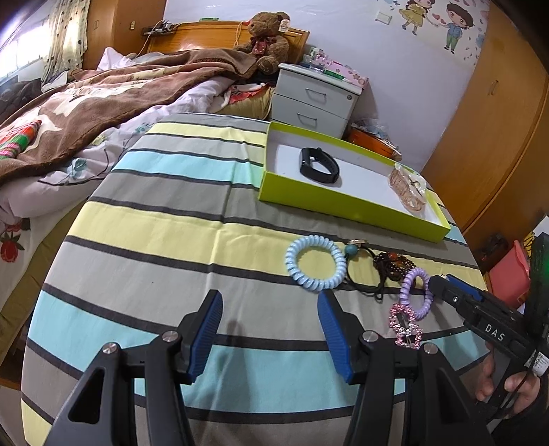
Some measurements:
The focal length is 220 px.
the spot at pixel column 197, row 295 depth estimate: 139mm.
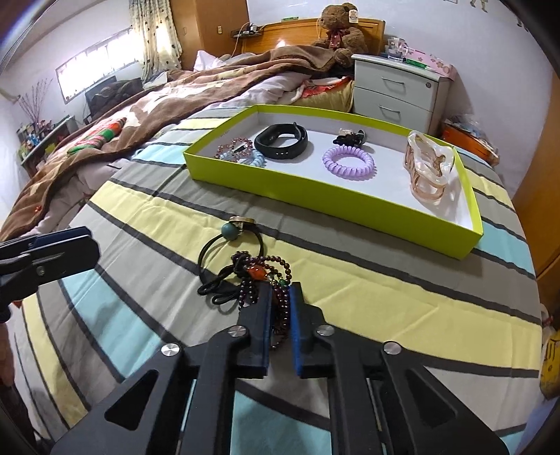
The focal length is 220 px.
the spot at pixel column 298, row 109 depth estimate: 255mm.
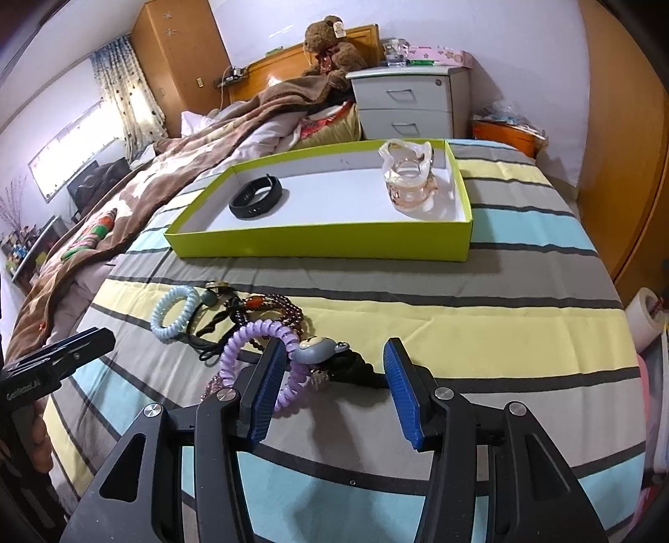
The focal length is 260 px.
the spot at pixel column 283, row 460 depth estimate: 104mm.
